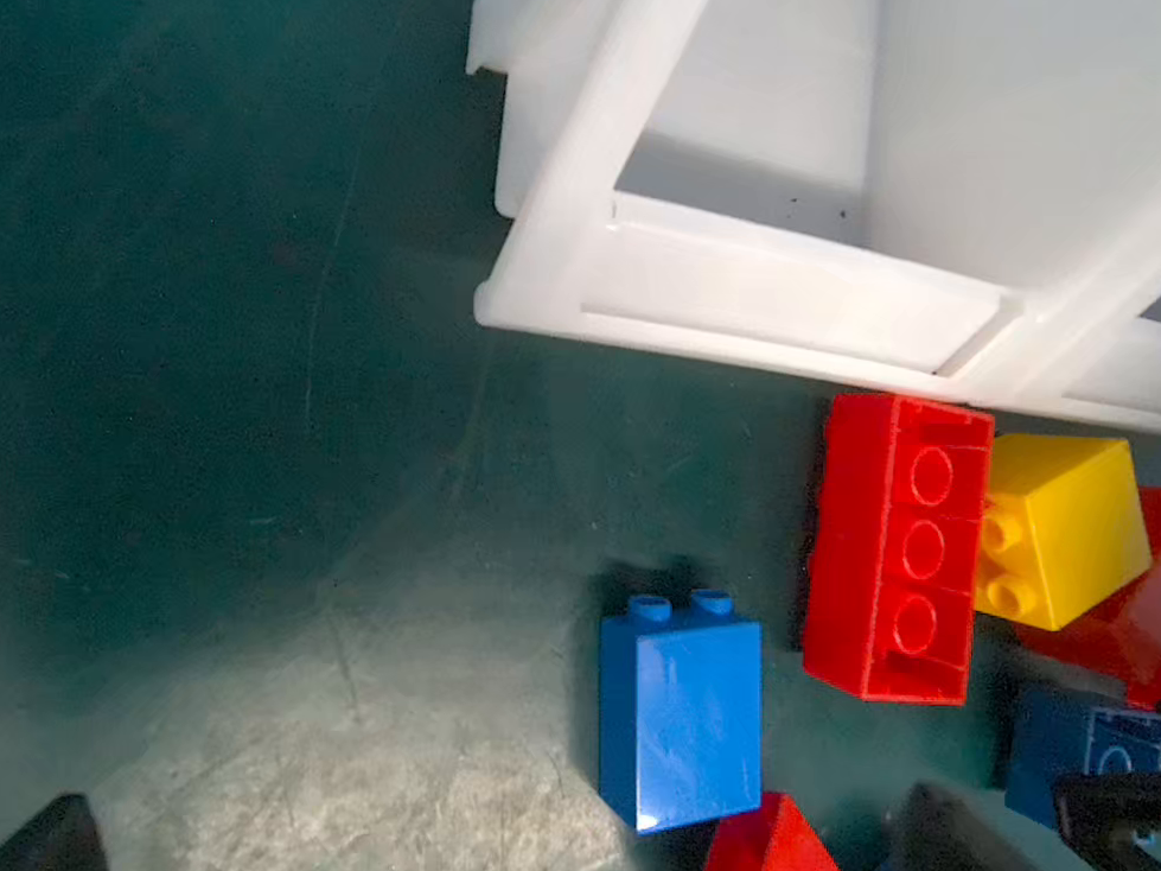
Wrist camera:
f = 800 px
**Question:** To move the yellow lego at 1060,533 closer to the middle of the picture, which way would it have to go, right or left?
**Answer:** left

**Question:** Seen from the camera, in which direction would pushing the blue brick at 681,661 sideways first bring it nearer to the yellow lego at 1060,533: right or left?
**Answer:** right

